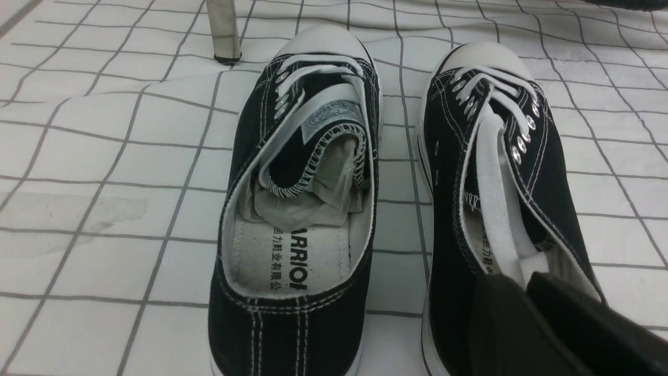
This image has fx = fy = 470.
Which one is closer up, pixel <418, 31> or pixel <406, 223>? Should be pixel <406, 223>.
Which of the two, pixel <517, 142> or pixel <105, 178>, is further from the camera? Probably pixel <105, 178>.
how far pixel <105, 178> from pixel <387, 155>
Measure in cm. About 18.1 cm apart.
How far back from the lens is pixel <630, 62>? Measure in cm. The depth is 44.0 cm.
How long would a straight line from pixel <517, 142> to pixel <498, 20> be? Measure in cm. Just about 28.8 cm.
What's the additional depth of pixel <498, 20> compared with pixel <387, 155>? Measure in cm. Just about 14.9 cm.
